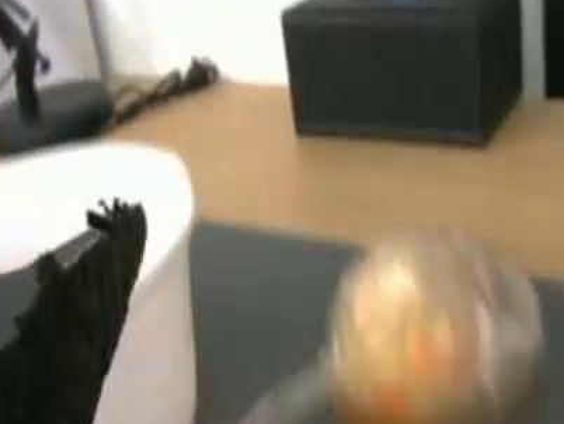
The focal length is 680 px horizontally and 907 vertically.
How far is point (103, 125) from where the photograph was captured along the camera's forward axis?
84.9cm

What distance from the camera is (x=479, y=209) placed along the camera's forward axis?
0.51 meters

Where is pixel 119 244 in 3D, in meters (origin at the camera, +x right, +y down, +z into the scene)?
(-0.027, 0.004, 0.121)

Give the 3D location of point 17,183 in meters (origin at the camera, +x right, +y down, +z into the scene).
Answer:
(-0.165, -0.013, 0.460)

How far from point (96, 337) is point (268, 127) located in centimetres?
63.8

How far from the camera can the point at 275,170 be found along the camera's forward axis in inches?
25.55

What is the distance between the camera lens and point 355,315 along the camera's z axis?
0.35 meters

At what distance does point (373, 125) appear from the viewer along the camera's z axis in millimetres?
649

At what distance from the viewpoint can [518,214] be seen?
495 millimetres

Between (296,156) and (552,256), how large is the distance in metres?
0.28

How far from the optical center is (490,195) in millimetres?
524

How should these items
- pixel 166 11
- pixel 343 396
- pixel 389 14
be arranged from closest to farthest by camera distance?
pixel 343 396, pixel 389 14, pixel 166 11

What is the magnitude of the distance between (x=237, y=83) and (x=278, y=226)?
370 millimetres

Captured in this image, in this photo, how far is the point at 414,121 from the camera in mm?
622

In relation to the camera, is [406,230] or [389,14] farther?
[389,14]

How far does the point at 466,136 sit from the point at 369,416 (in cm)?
31.4

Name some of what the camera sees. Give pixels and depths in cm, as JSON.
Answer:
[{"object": "tan ball", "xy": [434, 343], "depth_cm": 32.3}]

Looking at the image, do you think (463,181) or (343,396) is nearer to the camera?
(343,396)
